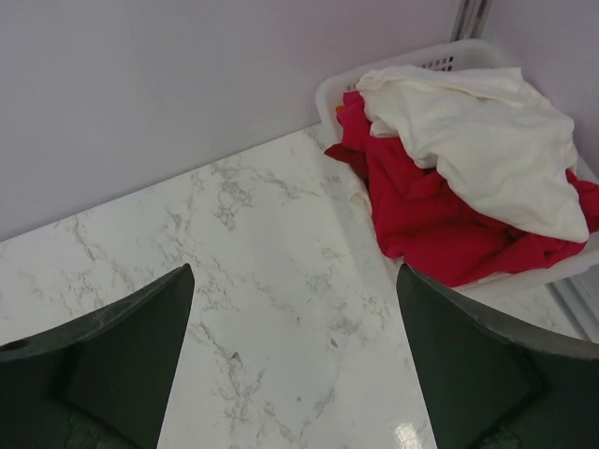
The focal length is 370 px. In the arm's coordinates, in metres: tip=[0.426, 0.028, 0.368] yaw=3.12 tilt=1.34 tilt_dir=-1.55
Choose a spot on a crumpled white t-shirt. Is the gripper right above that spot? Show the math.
Crumpled white t-shirt: at (477, 140)
Spot straight below the gripper: (340, 367)
Error right in the picture ~ 0.151 m
Error up in the picture ~ 0.179 m
Picture right, in the arm's axes = (cos(yaw), sin(yaw)) = (cos(3.12), sin(3.12)) = (-1.000, 0.022)
Picture up, in the arm's axes = (-sin(yaw), cos(yaw)) = (-0.022, -1.000)
Move = error right * picture right + error up * picture up = 0.151 * (-1.000, 0.022) + 0.179 * (-0.022, -1.000) = (-0.155, -0.176) m
New position = tip + move = (0.426, 0.028) + (-0.155, -0.176) = (0.271, -0.148) m
Distance to move = sqrt((-0.155)**2 + (-0.176)**2) = 0.235 m
Lined up (within 0.02 m)? 0.235 >= 0.02, so no
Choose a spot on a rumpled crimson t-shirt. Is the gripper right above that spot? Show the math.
Rumpled crimson t-shirt: at (440, 224)
Spot straight below the gripper: (340, 367)
Error right in the picture ~ 0.123 m
Error up in the picture ~ 0.133 m
Picture right, in the arm's axes = (cos(yaw), sin(yaw)) = (cos(3.12), sin(3.12)) = (-1.000, 0.022)
Picture up, in the arm's axes = (-sin(yaw), cos(yaw)) = (-0.022, -1.000)
Move = error right * picture right + error up * picture up = 0.123 * (-1.000, 0.022) + 0.133 * (-0.022, -1.000) = (-0.126, -0.130) m
New position = tip + move = (0.426, 0.028) + (-0.126, -0.130) = (0.300, -0.102) m
Distance to move = sqrt((-0.126)**2 + (-0.130)**2) = 0.181 m
Lined up (within 0.02 m)? 0.181 >= 0.02, so no
